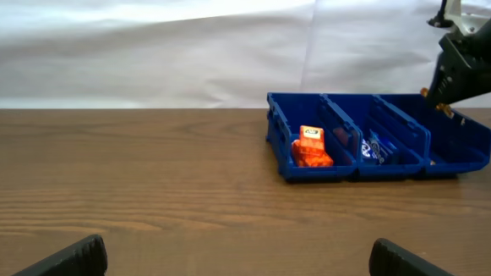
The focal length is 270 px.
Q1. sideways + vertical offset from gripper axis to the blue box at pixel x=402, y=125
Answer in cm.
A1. 23.7 centimeters to the right / 7.3 centimeters down

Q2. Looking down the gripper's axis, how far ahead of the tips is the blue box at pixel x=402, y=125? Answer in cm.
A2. 33.2 centimeters

